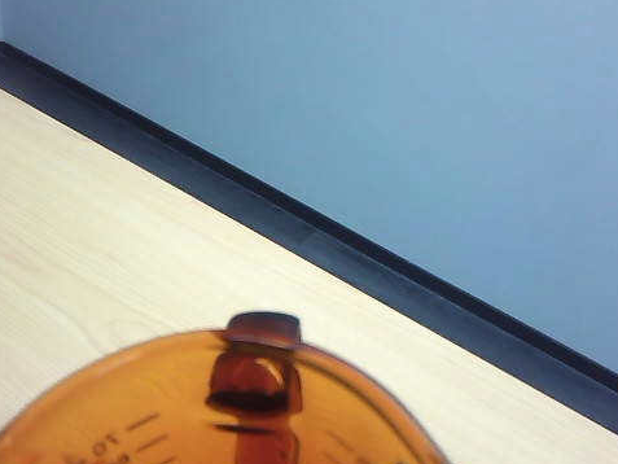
**Please identify which of the surface at (90, 336) and the surface at (318, 117) is nearest the camera.**
surface at (90, 336)

**What's the depth to the surface at (503, 180) in meters?**
1.63

**I'm trying to tell which is farther from the camera, the surface at (160, 139) or the cup at (222, 450).**
surface at (160, 139)

**Where along the depth axis is the surface at (90, 40), counting from the camera in meters?**
2.07

**Verify: the surface at (83, 205) has smaller depth from the camera than the surface at (559, 25).**
Yes

**Tell me the distance between the cup at (222, 450) and the surface at (160, 139). Report lengths in meters.**
2.16

